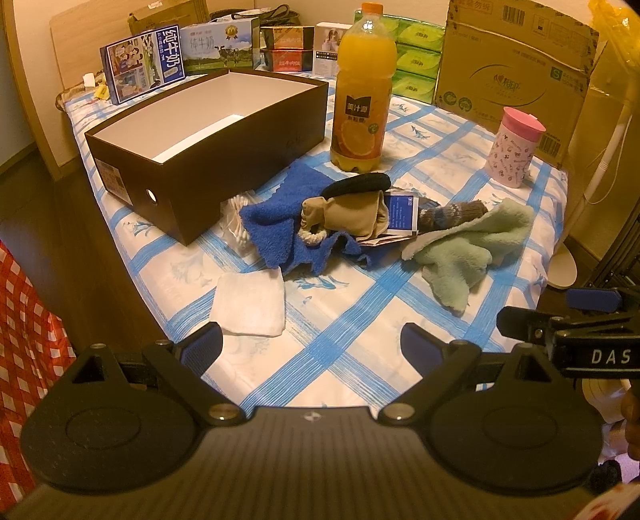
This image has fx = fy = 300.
Prompt: What's the camera depth reading for the spot at pixel (393, 259)?
Response: 353 mm

Prompt: Between the orange juice bottle at (362, 92) and the blue packet at (402, 211), how far is it?
Response: 192 mm

Prompt: Guess how far the pink-lidded cup at (513, 145) is from the lens.
Response: 431 mm

Prompt: The green fleece cloth at (468, 248) or the spot at pixel (144, 373): which one is farther away from the camera?
Response: the green fleece cloth at (468, 248)

Prompt: What's the range from the camera to the white folded cloth at (250, 303)?
Response: 295 mm

Prompt: How far away does the blue packet at (402, 211) sit from the point where this was shot?
Response: 331 mm

Prompt: Checking: how far is the orange juice bottle at (362, 92) from my camera right now?
Response: 381 mm

Prompt: whats closer to the camera the knitted sock at (452, 211) or the spot at pixel (397, 383)
Response: the spot at pixel (397, 383)

